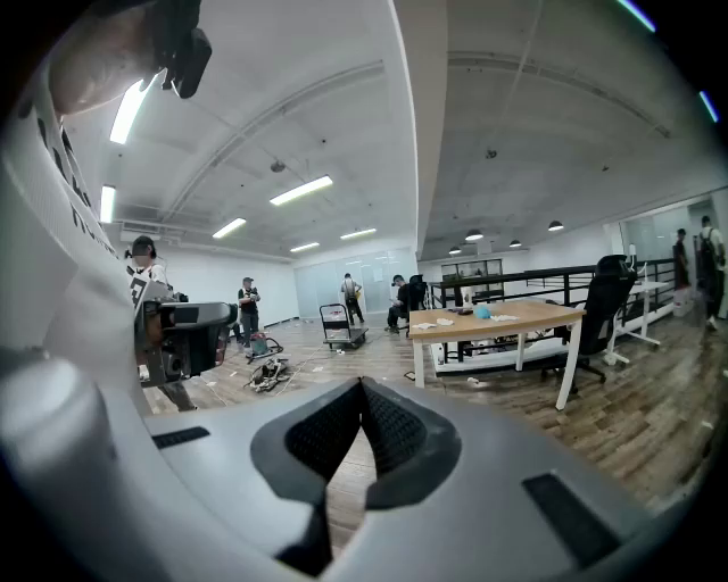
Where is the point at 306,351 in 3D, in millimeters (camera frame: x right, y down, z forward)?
(-1044, 1067, 3040)

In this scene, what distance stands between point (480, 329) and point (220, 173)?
4551mm

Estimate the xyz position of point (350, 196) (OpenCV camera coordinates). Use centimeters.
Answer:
(-30.5, -261.3, 416.4)

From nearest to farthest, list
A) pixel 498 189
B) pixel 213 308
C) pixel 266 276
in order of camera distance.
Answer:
1. pixel 213 308
2. pixel 498 189
3. pixel 266 276

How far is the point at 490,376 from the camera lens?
1413mm

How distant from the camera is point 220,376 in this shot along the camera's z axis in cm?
206.7

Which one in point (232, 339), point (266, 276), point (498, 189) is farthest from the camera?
point (266, 276)

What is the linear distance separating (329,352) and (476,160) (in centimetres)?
469.6

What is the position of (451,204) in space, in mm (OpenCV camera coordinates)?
(2555, -2625, 4300)

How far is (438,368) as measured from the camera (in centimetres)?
169.2

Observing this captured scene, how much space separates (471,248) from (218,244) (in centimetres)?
908.4

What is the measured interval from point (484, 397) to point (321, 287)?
18.905ft

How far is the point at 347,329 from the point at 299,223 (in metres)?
4.137

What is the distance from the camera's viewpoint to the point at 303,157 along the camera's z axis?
8.543 ft

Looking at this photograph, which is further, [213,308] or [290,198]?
[290,198]

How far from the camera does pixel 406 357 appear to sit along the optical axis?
233.1cm

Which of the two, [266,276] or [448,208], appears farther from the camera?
[266,276]

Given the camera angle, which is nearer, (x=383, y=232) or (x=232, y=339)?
(x=232, y=339)

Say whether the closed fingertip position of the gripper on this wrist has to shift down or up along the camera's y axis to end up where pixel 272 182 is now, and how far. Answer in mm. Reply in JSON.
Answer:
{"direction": "up", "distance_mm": 2516}

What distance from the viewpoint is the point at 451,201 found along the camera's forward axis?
418.9cm

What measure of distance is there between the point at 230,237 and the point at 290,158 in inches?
135.55

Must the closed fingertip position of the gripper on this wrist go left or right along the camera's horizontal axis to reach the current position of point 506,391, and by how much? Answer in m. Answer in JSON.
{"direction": "right", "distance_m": 1.279}

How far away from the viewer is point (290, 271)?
21.138 feet

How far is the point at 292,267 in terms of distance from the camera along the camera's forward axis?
6.531 m

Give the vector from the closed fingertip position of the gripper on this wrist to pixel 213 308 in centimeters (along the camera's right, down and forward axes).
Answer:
(-17.9, -3.6, 6.8)

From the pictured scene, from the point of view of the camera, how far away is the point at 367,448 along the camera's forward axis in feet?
3.021

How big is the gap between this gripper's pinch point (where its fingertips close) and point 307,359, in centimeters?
289.1
